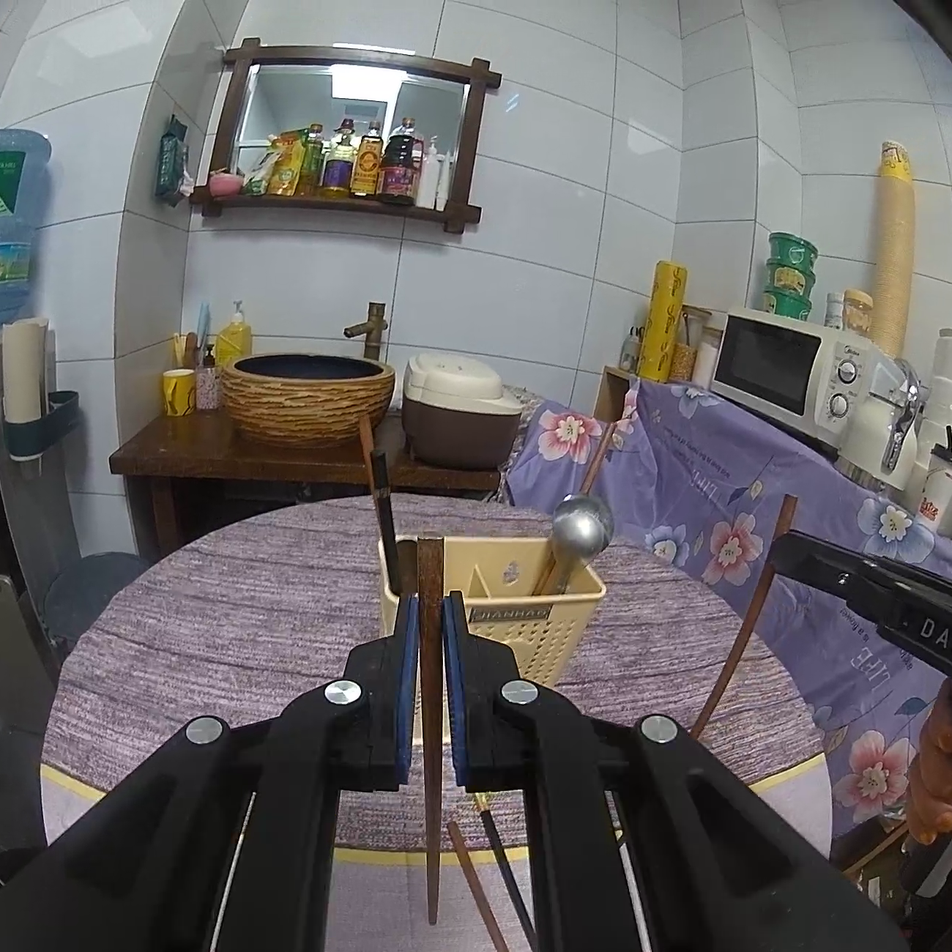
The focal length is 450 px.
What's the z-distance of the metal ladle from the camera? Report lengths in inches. 12.0 inches
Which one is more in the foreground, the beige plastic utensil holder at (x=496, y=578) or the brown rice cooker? The beige plastic utensil holder
